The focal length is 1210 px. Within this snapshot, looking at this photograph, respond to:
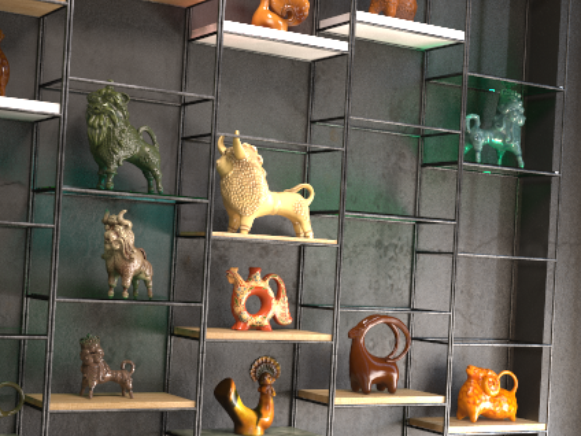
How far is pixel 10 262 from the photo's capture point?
13.0ft

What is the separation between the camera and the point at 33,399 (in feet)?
12.7

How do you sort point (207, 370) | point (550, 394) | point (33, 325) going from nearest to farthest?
point (33, 325) → point (207, 370) → point (550, 394)

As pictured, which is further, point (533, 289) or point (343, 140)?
point (533, 289)

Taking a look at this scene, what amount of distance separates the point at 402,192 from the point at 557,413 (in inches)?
43.4

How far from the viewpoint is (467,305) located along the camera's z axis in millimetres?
4814

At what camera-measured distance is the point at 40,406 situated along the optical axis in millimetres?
3799

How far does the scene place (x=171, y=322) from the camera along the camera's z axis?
4200 mm

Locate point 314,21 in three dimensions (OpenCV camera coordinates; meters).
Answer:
(0.09, -0.72, 4.47)

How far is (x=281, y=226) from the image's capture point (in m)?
4.41

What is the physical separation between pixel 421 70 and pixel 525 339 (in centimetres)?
117

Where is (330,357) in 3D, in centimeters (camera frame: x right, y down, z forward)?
(14, 48, 420)

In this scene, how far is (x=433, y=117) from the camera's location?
474 centimetres

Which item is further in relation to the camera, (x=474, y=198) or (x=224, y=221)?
(x=474, y=198)

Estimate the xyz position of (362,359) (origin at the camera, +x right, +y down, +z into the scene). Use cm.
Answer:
(26, 51, 436)

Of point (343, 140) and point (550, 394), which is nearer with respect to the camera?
point (343, 140)

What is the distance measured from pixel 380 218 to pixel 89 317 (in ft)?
3.87

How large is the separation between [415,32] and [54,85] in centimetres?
128

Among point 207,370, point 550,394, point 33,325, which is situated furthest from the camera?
point 550,394

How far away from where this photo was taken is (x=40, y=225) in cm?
372

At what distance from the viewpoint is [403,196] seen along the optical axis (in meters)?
4.67

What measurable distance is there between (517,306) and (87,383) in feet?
6.13

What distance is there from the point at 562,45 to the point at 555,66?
9 centimetres
